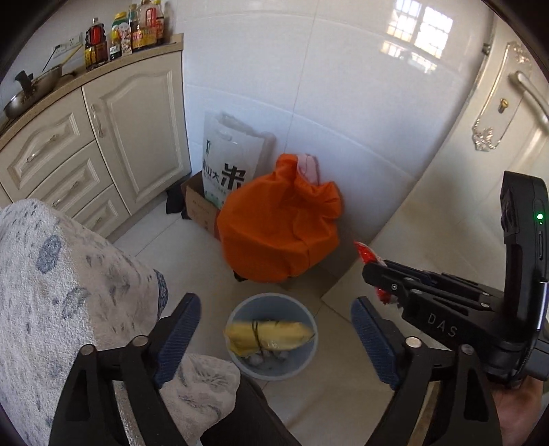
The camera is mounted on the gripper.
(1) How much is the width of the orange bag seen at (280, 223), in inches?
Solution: 15.1 inches
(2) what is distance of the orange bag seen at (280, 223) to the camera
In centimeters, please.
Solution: 61.5 centimeters
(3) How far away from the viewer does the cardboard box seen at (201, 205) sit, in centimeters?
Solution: 85.2 centimeters
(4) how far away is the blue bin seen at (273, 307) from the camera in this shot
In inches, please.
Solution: 25.5 inches
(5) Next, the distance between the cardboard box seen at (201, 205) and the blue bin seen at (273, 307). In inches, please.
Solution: 20.0 inches
